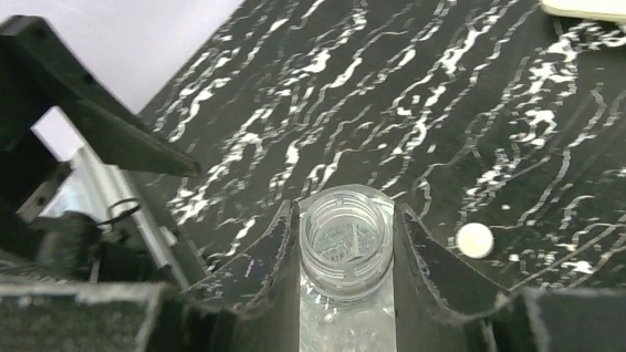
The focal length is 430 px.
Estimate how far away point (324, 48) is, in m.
0.61
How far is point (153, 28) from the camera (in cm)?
70.8
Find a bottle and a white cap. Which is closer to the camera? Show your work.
Bottle: at (347, 321), depth ≈ 15.3 cm
White cap: at (476, 238), depth ≈ 41.2 cm
Compare the depths: 15.3 < 41.2
Answer: bottle
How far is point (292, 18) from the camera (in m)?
0.66
